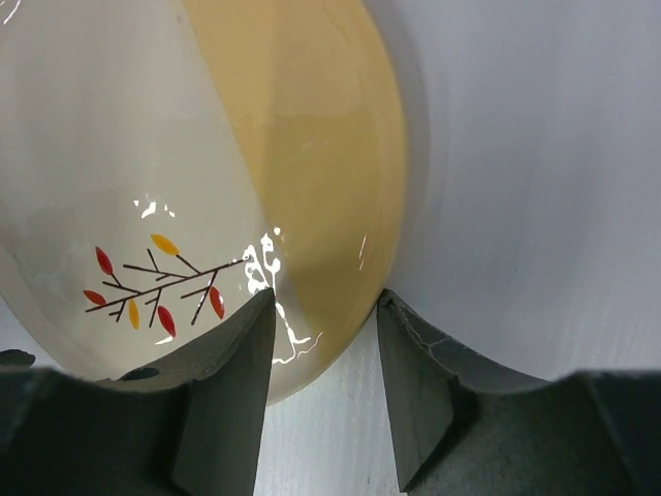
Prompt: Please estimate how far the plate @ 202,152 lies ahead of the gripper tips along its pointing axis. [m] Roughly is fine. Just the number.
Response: 0.05

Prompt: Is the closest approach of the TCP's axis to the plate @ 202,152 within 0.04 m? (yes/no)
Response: No.

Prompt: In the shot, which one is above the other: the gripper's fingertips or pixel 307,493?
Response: The gripper's fingertips.

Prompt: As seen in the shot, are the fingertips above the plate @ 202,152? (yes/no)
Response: No.

